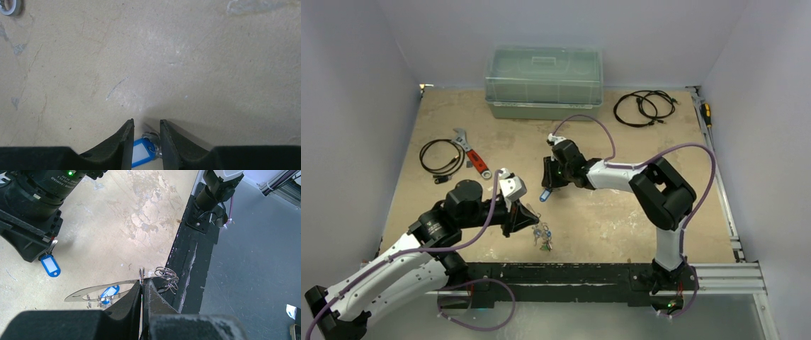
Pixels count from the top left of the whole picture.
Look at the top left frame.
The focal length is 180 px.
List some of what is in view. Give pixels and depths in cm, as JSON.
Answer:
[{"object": "blue-tagged key", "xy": [140, 151], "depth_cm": 15.7}]

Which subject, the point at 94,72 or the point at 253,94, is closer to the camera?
the point at 253,94

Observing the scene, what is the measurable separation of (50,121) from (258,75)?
218 mm

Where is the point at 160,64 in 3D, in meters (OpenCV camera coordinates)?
(0.008, -0.017, 0.149)

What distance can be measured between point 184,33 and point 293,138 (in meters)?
0.104

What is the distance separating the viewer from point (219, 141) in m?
0.138

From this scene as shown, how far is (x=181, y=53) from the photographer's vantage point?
0.141 meters

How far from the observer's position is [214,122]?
137 millimetres

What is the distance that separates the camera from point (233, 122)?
0.132 meters

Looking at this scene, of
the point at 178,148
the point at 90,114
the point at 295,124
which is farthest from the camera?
the point at 90,114

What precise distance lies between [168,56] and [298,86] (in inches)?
3.53

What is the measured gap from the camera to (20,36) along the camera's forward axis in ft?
0.698

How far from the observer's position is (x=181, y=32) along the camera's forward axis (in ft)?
0.457

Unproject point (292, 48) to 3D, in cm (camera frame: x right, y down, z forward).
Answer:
(9.0, -2.3, 11.3)

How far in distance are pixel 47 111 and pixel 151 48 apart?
14.8 centimetres

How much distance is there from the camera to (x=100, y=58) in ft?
0.561

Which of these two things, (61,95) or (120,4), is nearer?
(120,4)

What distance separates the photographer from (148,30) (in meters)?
0.149
